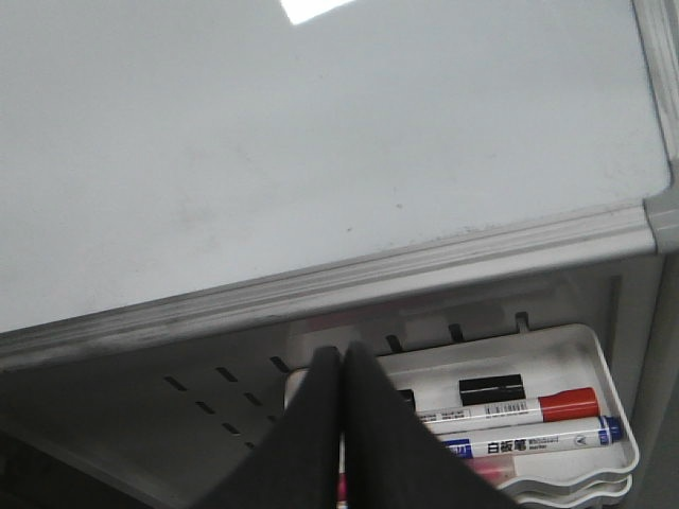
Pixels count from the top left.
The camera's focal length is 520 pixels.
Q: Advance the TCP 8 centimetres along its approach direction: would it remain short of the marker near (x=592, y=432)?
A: Yes.
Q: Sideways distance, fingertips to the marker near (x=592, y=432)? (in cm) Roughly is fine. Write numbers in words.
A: Fourteen centimetres right.
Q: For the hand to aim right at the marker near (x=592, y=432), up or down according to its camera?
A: Down.
